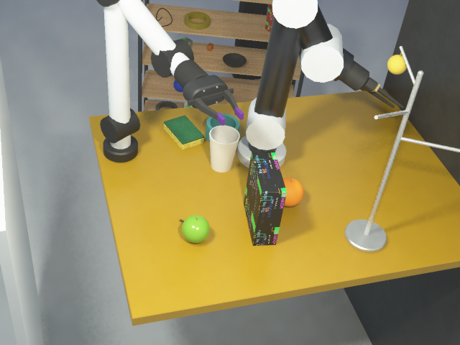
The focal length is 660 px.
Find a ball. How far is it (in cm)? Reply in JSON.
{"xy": [396, 65], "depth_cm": 142.6}
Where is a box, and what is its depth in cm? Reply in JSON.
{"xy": [264, 198], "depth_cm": 152.9}
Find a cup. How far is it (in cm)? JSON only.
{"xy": [223, 151], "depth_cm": 176.8}
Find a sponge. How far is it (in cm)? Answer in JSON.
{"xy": [183, 132], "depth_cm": 190.4}
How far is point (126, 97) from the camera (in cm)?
171.1
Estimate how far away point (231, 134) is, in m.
1.82
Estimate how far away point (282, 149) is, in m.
1.88
